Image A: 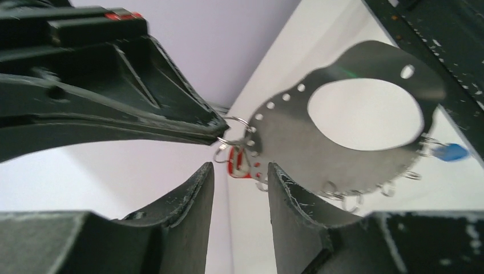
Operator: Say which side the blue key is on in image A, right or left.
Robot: right
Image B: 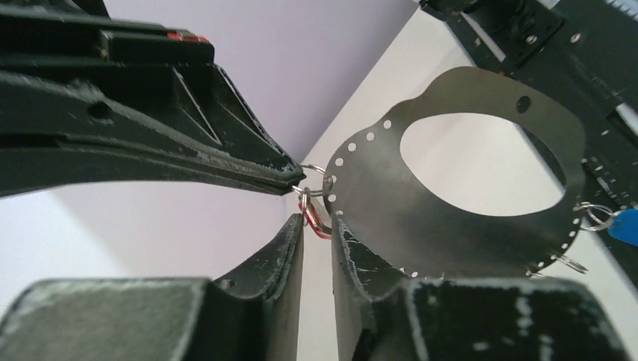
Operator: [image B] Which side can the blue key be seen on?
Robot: right
